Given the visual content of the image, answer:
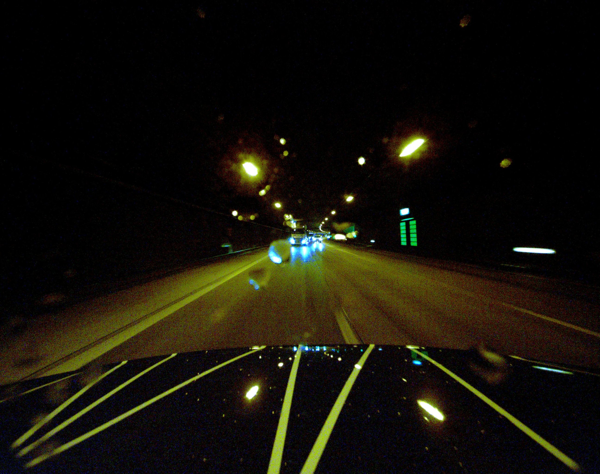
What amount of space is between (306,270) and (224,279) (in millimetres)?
3797

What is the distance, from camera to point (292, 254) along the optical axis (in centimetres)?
1975

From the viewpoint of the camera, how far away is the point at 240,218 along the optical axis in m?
23.2

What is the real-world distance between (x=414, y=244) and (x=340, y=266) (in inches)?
388

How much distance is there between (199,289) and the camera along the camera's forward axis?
7.04 meters

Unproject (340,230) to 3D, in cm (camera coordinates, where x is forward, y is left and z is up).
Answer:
(5899, -1095, 235)

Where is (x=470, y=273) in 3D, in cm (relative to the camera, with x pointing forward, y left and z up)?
(839, -676, -137)

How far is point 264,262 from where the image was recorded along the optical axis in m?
14.1

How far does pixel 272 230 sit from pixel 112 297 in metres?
37.4

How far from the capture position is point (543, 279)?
22.9ft

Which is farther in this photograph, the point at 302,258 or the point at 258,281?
the point at 302,258

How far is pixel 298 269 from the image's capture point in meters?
10.7

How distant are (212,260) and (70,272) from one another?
337 inches

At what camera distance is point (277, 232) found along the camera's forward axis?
164ft

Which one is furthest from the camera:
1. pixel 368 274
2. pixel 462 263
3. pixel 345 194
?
pixel 345 194

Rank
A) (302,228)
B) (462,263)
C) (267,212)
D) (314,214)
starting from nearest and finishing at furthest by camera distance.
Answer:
(462,263) → (267,212) → (314,214) → (302,228)

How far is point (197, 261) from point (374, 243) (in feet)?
71.6

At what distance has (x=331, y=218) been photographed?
4551 cm

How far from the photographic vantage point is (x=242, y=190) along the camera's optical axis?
46.1ft

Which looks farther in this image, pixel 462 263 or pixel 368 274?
pixel 462 263

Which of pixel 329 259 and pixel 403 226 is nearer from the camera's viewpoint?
pixel 329 259

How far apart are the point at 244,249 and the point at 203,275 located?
14502 mm

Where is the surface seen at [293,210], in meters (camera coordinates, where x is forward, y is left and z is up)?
(26.87, 0.97, 3.63)
